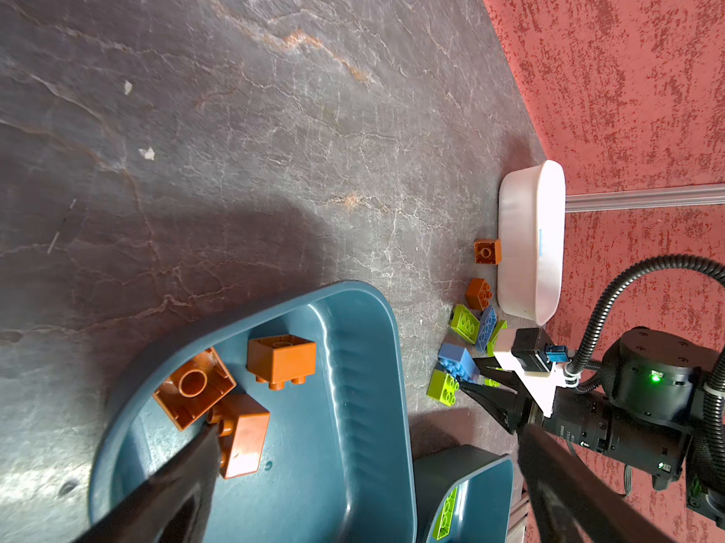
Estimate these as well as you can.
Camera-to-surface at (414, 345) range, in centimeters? 34.9 centimetres
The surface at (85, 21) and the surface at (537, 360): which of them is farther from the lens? the surface at (537, 360)
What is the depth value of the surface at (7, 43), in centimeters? 12.6 centimetres
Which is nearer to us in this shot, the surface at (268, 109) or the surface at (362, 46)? the surface at (268, 109)
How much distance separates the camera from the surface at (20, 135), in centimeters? 13.0 centimetres
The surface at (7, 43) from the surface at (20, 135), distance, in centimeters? 3.3 centimetres
